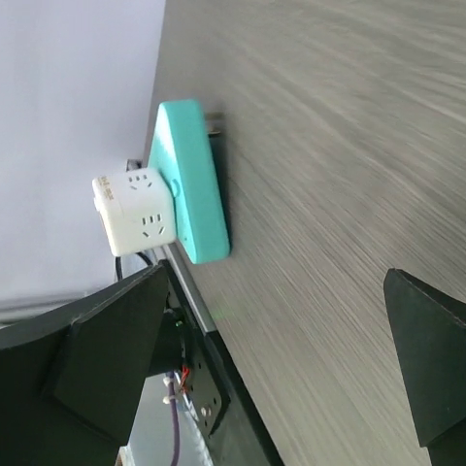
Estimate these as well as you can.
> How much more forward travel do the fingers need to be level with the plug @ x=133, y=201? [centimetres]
13.9 cm.
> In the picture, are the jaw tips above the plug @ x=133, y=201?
No.
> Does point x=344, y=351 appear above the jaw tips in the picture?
No.
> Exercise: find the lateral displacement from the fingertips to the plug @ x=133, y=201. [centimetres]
12.0 cm left.
